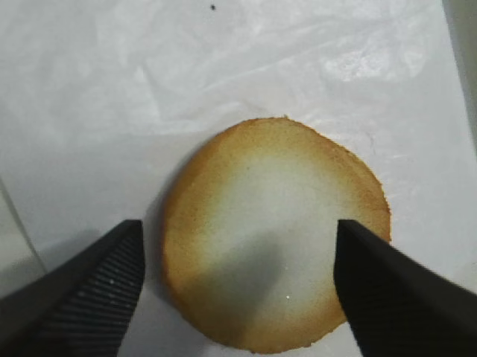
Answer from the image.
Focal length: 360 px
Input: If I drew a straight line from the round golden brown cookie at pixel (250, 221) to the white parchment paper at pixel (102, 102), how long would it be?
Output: 0.075 metres
